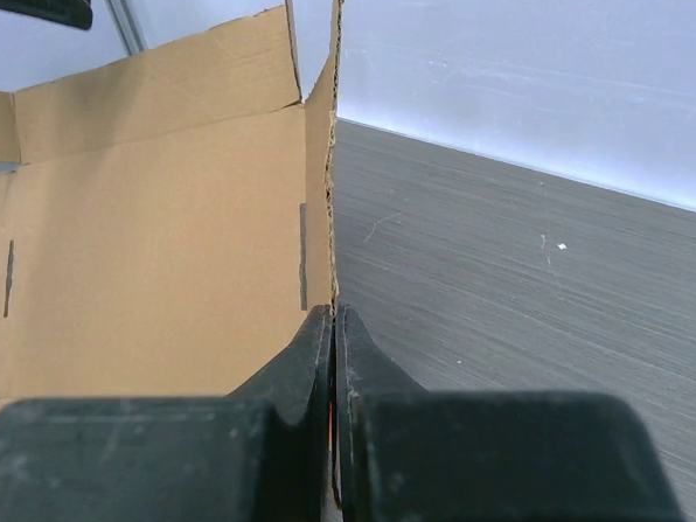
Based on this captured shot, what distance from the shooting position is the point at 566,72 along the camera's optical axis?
0.454 m

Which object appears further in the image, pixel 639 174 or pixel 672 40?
pixel 639 174

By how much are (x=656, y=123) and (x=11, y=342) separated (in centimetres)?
59.0

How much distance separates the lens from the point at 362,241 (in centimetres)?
44.9

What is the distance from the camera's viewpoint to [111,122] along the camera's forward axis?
12.49 inches

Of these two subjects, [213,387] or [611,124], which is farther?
[611,124]

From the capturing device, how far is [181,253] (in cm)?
28.7

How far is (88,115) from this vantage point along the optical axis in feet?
1.059

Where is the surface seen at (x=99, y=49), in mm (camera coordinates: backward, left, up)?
(-746, 413, 352)

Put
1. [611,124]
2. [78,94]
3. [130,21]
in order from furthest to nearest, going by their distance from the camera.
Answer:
[130,21]
[611,124]
[78,94]

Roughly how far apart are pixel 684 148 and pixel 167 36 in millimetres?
735

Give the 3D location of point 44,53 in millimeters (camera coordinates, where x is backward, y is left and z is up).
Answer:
(-678, 460, 316)

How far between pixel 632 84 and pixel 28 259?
54.1cm

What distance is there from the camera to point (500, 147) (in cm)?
53.7

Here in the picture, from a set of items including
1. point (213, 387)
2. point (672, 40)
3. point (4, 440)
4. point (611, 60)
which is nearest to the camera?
point (4, 440)

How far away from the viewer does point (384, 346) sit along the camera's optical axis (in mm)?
364

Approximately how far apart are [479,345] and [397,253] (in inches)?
4.65

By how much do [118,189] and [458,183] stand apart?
1.109ft

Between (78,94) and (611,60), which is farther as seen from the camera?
(611,60)

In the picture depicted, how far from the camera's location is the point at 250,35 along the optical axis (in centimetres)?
26.9

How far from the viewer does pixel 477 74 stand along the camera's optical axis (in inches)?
19.83

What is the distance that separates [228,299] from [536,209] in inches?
13.05

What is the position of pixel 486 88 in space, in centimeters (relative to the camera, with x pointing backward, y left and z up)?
(-50.8, -15.3, 19.1)
